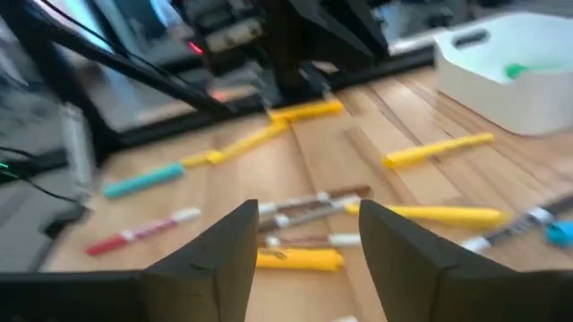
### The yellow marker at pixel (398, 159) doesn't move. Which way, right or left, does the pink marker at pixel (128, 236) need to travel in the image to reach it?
Right.

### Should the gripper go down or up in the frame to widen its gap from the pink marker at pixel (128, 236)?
Up.

